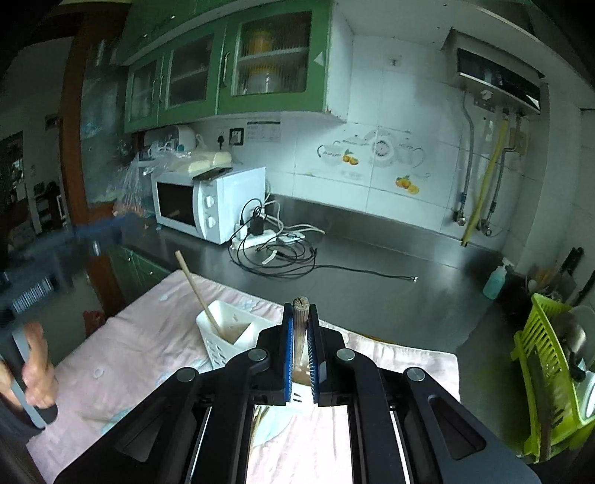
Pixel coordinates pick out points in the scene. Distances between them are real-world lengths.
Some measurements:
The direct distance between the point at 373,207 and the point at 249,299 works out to 62.0 cm.
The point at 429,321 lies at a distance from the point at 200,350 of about 57.6 cm.
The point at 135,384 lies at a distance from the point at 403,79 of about 117.4 cm.
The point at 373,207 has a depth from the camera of 88.5 cm.
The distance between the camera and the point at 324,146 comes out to 85.4 cm.
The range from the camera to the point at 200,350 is 40.4 cm.
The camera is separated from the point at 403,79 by 60.2 cm.
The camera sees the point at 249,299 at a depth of 55.7 cm.
